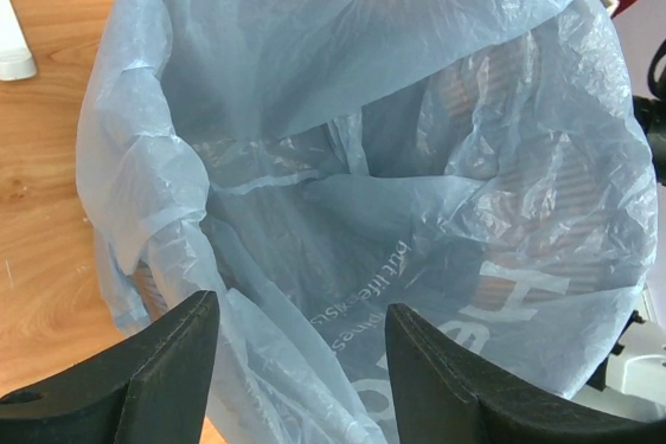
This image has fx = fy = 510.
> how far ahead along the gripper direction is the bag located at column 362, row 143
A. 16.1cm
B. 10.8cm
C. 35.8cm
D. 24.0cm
D.
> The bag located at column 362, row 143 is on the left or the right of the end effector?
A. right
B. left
A.
